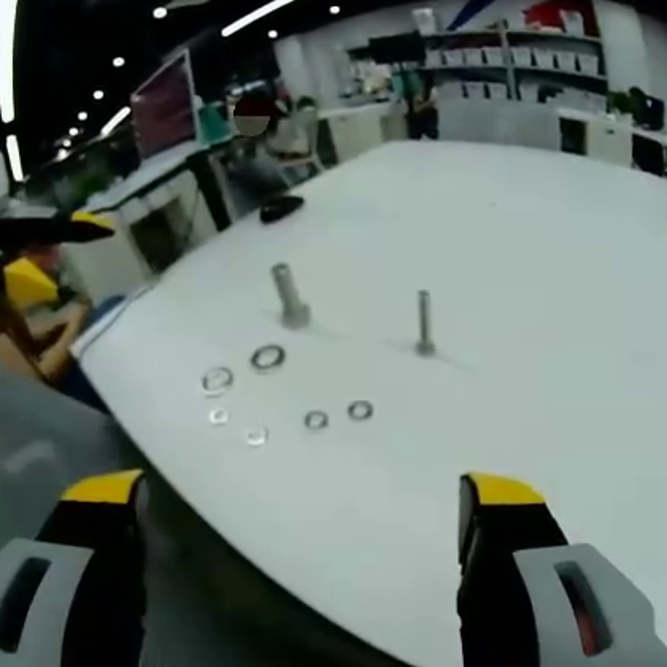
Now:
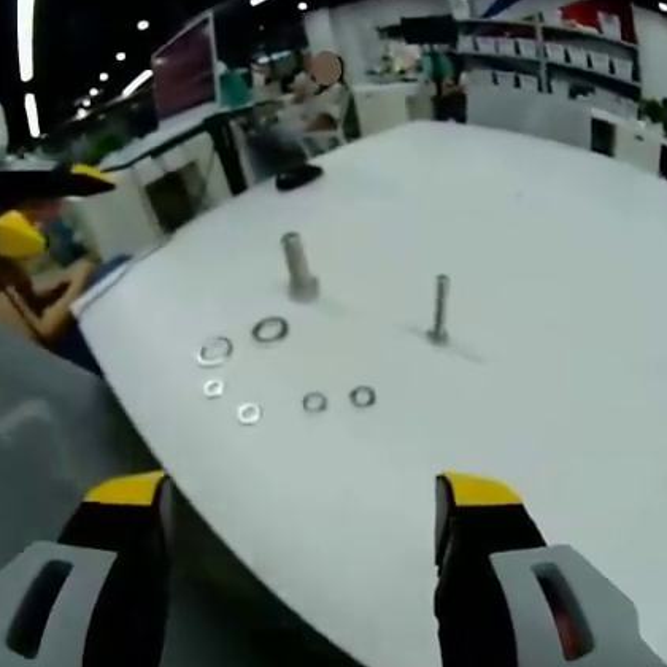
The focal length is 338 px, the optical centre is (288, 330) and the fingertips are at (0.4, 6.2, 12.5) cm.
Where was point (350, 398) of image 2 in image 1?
[348, 413]
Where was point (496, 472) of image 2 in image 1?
[512, 472]
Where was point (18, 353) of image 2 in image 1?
[26, 392]
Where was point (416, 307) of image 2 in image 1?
[402, 323]
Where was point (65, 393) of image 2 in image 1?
[73, 430]
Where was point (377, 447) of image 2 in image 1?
[378, 455]
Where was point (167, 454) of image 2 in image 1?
[181, 482]
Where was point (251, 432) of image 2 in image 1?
[259, 454]
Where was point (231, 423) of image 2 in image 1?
[239, 446]
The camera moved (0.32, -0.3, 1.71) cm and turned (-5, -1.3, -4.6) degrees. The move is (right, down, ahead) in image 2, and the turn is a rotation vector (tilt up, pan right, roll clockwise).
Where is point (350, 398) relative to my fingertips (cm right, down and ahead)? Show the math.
Same point in image 1: (348, 413)
Lens distortion: too large to triangulate
Depth by eye ≈ 23.4 cm
Right of the camera ≈ 4.4 cm
Down from the camera ≈ 4.9 cm
Offset = (right, down, depth) − fingertips = (4.4, 4.9, 23.4) − (0.4, 6.2, 12.5) = (4.0, -1.3, 10.9) cm
Would closing now pinch that exact spot? no
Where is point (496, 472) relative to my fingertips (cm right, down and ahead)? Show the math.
Same point in image 1: (512, 472)
Lens distortion: too large to triangulate
Depth by eye ≈ 16.4 cm
Right of the camera ≈ 12.6 cm
Down from the camera ≈ 8.7 cm
Offset = (right, down, depth) − fingertips = (12.6, 8.7, 16.4) − (0.4, 6.2, 12.5) = (12.2, 2.5, 3.9) cm
Would closing now pinch that exact spot? no
